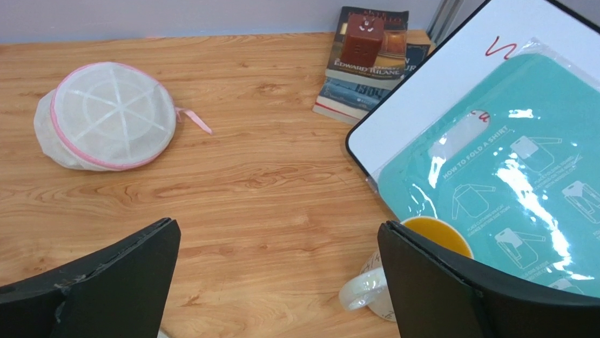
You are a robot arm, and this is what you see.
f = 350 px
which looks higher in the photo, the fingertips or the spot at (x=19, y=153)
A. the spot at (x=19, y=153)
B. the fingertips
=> A
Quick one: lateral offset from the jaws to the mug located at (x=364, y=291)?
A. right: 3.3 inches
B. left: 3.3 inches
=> A
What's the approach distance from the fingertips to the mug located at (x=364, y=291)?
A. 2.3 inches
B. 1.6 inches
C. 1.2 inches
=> A
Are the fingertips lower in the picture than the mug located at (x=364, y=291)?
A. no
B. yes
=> A
